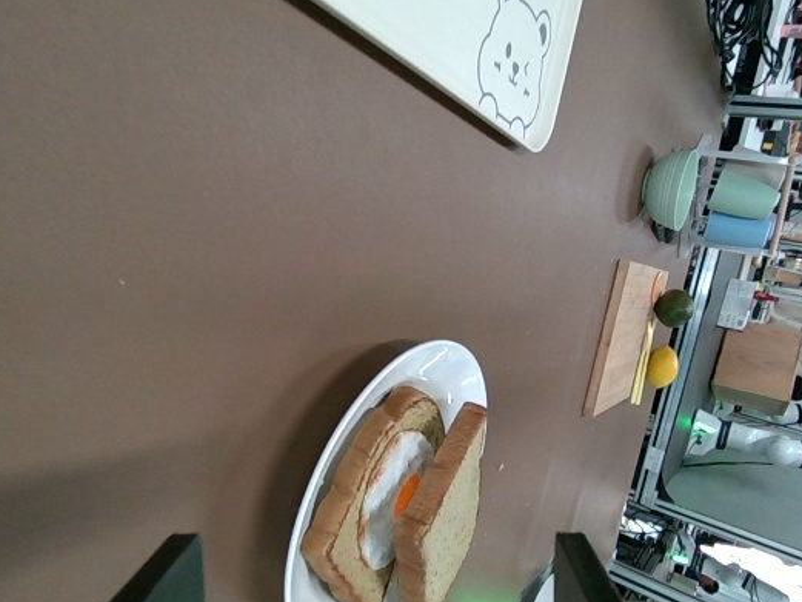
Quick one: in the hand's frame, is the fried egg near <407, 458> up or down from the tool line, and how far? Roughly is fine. 5cm down
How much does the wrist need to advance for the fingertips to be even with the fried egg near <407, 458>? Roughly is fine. roughly 22cm
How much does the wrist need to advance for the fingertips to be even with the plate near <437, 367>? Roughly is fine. roughly 25cm
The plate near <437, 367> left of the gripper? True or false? false
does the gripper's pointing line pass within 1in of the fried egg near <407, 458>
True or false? false
